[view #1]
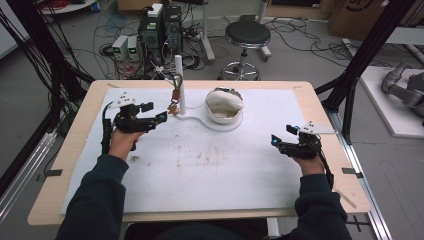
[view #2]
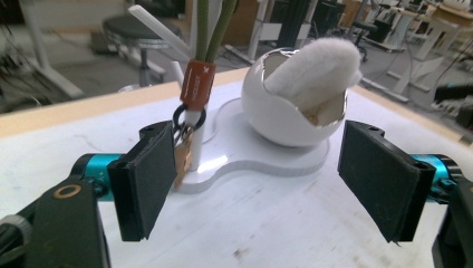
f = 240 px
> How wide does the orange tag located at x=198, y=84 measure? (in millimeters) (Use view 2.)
22 millimetres.
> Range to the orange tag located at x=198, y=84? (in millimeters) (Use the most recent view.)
188 millimetres.
